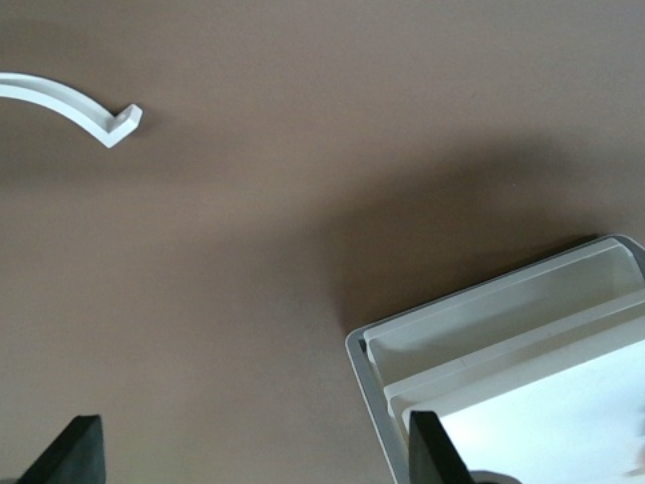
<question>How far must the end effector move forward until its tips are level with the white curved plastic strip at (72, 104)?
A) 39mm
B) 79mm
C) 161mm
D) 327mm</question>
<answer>C)</answer>
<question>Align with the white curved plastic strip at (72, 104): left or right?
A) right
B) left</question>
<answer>B)</answer>
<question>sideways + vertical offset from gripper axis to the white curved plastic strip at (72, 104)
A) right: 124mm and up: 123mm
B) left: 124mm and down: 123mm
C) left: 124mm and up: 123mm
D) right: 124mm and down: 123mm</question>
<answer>C)</answer>
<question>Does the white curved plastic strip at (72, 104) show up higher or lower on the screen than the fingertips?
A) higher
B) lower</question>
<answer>A)</answer>
